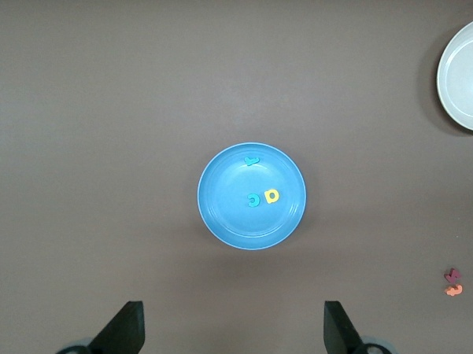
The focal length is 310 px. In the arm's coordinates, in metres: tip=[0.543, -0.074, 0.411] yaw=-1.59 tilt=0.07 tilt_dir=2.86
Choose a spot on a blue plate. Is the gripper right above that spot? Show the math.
Blue plate: at (250, 189)
Where the gripper would land: (253, 190)
Gap right in the image ≈ -0.005 m
Gap up in the image ≈ 0.003 m
Image right, in the arm's axes = (cos(yaw), sin(yaw)) = (cos(-1.59), sin(-1.59)) = (-0.019, -1.000)
Image up, in the arm's axes = (-sin(yaw), cos(yaw)) = (1.000, -0.019)
Move = gap right · image right + gap up · image up = -0.005 · (-0.019, -1.000) + 0.003 · (1.000, -0.019) = (0.003, 0.005) m
Target = tip + move = (0.543, -0.074) + (0.003, 0.005) = (0.546, -0.069) m
Length of the move = √(0.003² + 0.005²) = 0.006 m
Lined up (within 0.02 m)? 0.006 < 0.02, so yes
